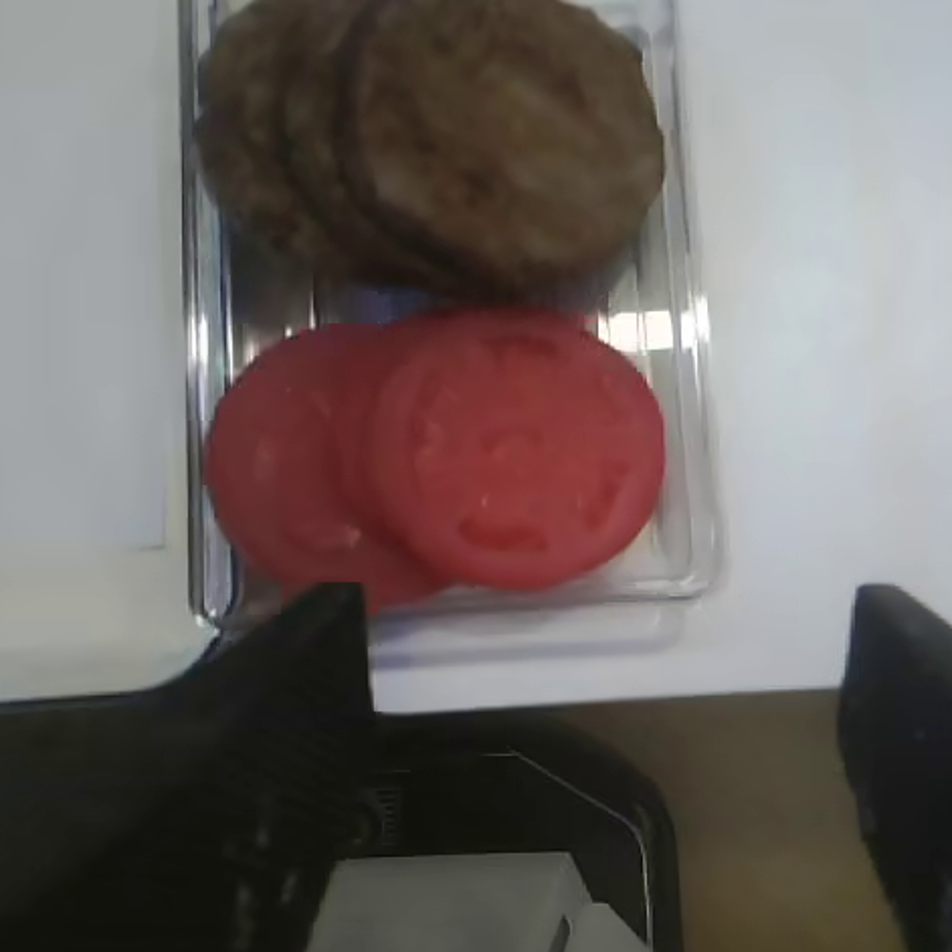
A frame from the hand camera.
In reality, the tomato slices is 8 centimeters wide.
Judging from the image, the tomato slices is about 12 centimeters long.
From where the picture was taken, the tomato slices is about 26 centimeters away.
